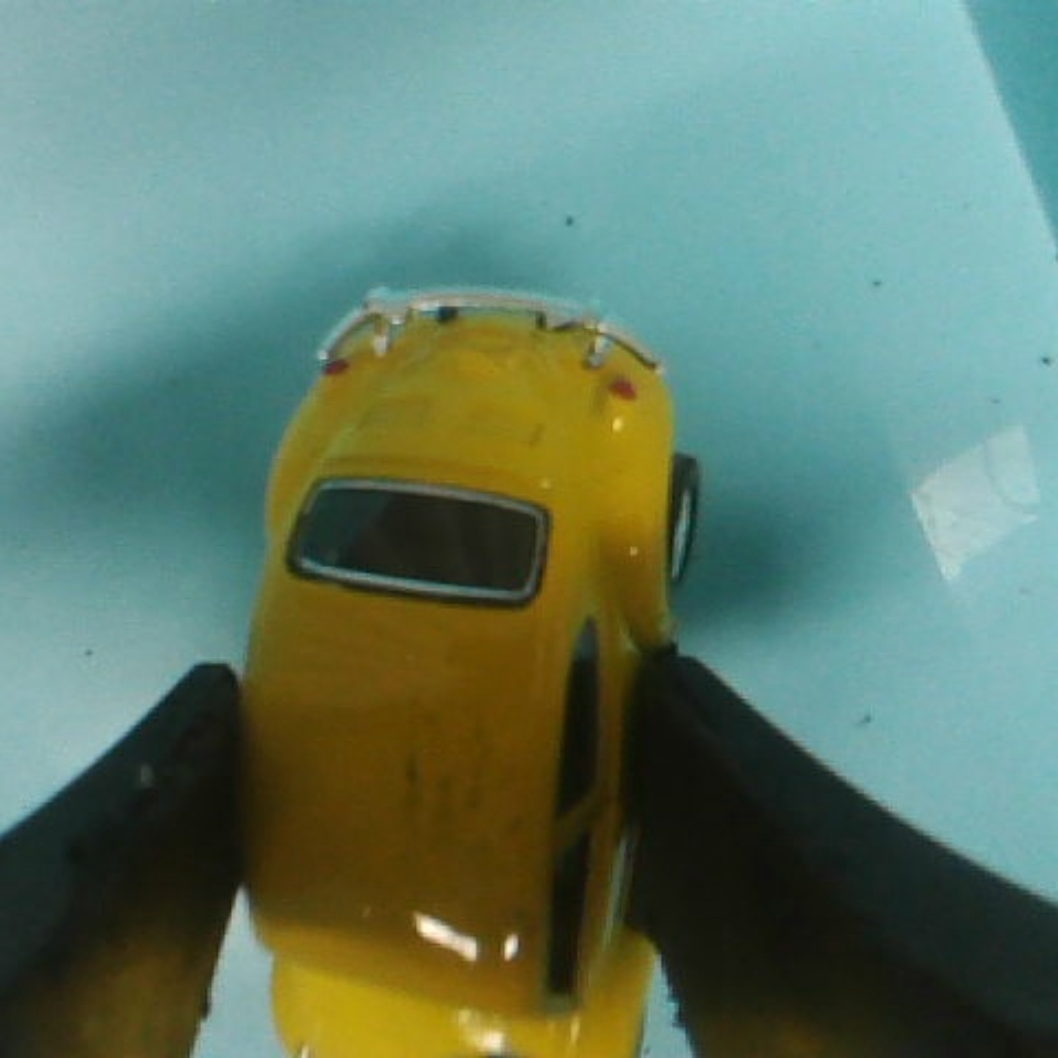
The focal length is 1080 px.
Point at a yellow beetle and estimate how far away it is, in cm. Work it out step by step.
Location: (481, 516)
Opposite edges: (247, 659), (629, 696)
Span in pixels = sqrt((629 - 247)**2 + (696 - 659)**2) = 384 px
True span ~ 3.8 cm
Depth = focal length * true span / span in pixels = 1080 * 3.8 / 384 = 10.7 cm
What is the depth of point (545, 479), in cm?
10.6
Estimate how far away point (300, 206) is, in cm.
16.1
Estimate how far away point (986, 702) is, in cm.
17.1
